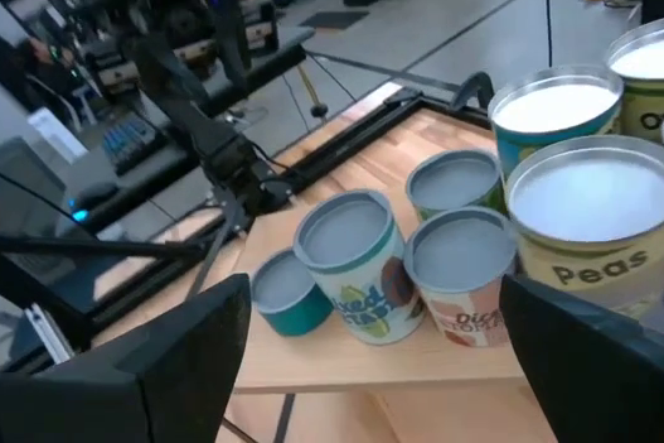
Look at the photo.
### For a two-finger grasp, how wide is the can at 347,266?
~5.4 cm.

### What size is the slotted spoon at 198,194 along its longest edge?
Slotted spoon not found.

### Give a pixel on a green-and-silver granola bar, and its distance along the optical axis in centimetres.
No green-and-silver granola bar in view.

